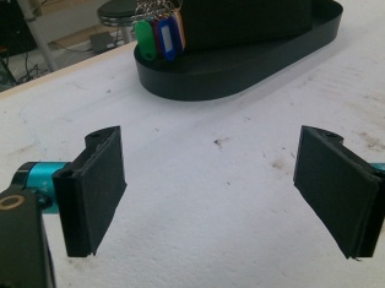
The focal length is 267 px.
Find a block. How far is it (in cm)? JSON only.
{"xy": [245, 17], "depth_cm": 33.1}
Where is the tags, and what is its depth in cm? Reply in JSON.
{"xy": [160, 36], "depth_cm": 30.4}
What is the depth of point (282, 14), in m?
0.334
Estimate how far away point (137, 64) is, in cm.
28.7
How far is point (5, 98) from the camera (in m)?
0.330
